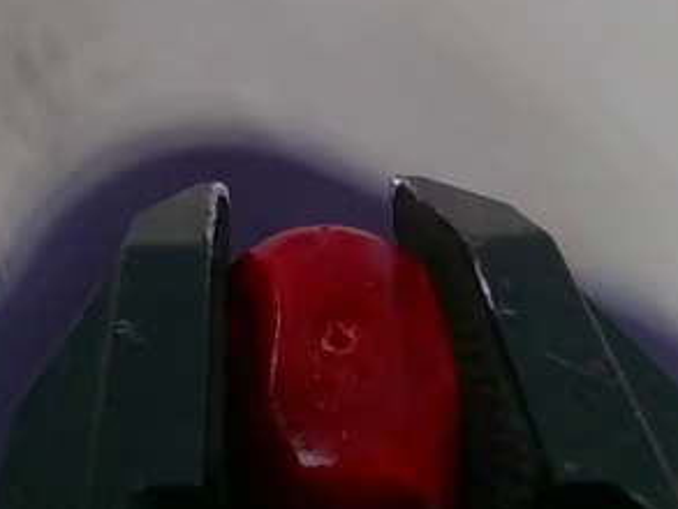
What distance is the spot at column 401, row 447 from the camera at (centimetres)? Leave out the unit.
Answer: 7.1
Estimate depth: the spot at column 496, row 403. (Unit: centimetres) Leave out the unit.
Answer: 6.7
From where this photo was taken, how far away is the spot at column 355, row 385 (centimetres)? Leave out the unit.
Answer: 7.3
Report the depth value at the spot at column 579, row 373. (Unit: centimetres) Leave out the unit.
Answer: 6.5
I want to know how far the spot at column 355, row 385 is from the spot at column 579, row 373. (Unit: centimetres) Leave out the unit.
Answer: 1.7
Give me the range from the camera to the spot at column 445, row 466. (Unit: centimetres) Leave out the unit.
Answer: 7.2
